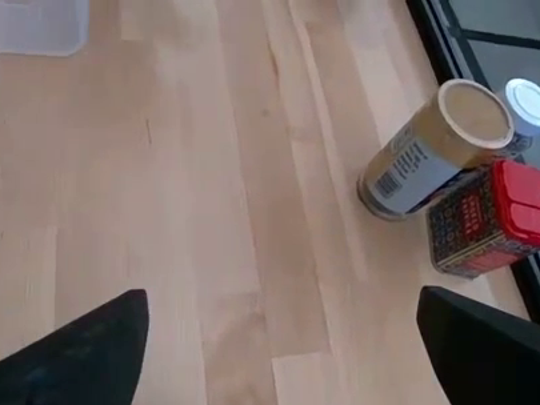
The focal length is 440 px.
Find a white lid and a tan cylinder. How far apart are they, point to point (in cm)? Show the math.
White lid: at (530, 104), depth: about 32.1 cm
Tan cylinder: at (459, 127), depth: about 29.2 cm
Difference across the image: about 7.2 cm
Depth difference = 32.1 - 29.2 = 2.9 cm
Total distance = sqrt(difference across the image^2 + depth difference^2) = sqrt(7.2^2 + 2.9^2) = 7.8 cm
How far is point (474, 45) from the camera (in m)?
2.016
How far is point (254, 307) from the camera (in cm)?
31.4
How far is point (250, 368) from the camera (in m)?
0.296
